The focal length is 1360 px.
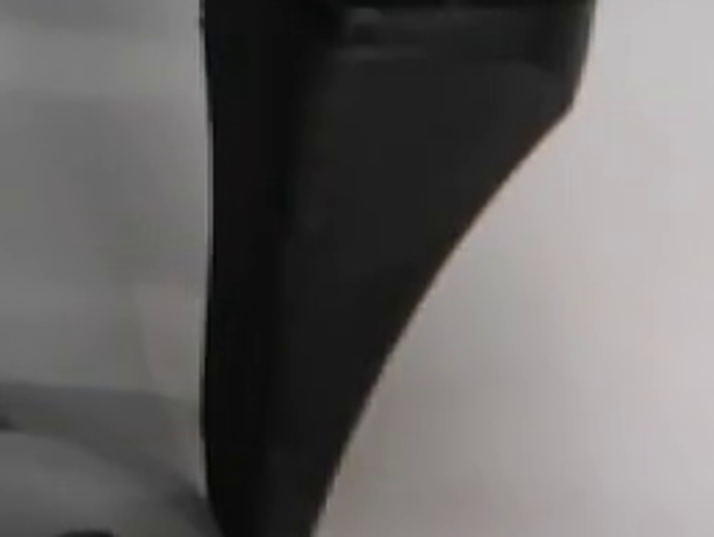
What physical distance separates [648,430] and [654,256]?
0.081ft

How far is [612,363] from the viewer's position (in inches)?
6.92

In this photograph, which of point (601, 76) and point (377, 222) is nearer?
point (377, 222)

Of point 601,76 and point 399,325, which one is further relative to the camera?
point 601,76

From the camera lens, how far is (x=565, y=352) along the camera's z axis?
0.175 m

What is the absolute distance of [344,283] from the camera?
4.38 inches

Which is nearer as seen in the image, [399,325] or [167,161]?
[399,325]

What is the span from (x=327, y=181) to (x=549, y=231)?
82 millimetres

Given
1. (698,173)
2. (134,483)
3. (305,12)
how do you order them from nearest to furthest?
1. (305,12)
2. (134,483)
3. (698,173)

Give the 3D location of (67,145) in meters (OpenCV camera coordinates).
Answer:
(-0.035, -0.015, 0.176)

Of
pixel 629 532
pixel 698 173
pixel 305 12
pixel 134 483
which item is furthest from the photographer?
pixel 698 173

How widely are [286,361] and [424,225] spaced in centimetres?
1.7

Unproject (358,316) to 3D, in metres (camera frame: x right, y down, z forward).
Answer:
(0.000, 0.004, 0.115)

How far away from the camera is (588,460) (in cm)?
17.0

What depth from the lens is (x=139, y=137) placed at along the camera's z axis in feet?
0.583

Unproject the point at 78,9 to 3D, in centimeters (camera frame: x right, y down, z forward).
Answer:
(-3.5, -3.3, 18.3)

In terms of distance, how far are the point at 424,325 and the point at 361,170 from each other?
0.072m

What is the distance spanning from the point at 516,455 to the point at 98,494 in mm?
56

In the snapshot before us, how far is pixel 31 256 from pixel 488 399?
5.8cm

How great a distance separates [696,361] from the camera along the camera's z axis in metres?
0.178

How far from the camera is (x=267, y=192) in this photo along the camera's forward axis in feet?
0.357

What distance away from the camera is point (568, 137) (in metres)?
0.187

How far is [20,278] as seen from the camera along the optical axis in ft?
0.552
